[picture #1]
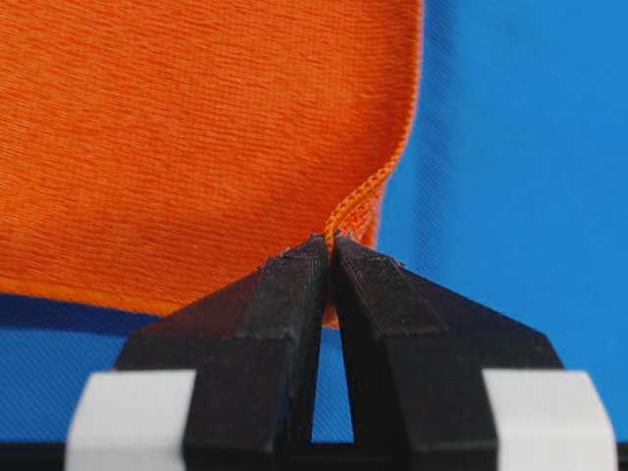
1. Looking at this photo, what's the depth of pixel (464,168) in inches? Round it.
8 inches
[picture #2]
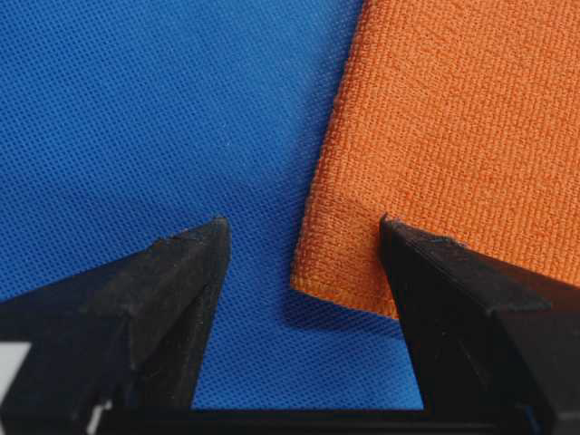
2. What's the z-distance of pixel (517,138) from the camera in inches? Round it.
7 inches
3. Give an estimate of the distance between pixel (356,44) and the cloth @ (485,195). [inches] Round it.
2 inches
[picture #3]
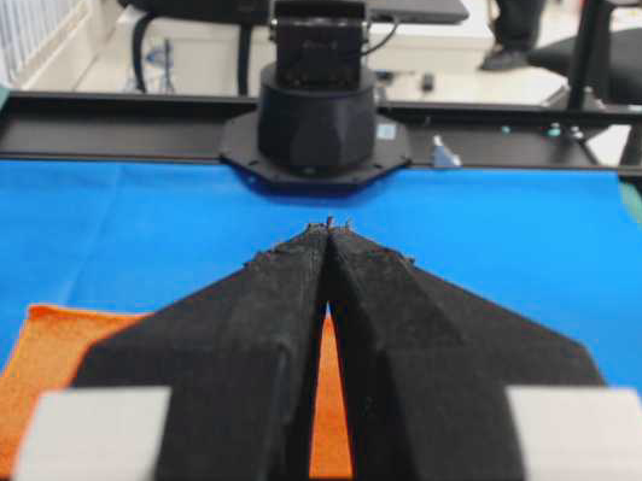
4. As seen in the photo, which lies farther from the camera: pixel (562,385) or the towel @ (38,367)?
the towel @ (38,367)
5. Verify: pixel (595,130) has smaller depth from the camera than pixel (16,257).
nope
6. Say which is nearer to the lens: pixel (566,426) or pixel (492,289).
pixel (566,426)
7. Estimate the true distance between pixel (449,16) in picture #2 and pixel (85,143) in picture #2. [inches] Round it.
4 inches
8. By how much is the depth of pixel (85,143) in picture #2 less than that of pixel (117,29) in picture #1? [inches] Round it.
1 inch
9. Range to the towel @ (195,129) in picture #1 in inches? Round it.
7 inches
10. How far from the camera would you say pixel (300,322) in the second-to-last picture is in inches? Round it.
6 inches
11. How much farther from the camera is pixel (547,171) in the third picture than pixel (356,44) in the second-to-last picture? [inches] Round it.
27 inches
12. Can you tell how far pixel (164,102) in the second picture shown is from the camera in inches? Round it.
6 inches
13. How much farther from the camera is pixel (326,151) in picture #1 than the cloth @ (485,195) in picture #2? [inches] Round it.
1 inch
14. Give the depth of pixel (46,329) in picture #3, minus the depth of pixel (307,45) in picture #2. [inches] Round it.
17 inches
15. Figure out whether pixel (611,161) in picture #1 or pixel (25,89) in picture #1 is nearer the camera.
pixel (25,89) in picture #1
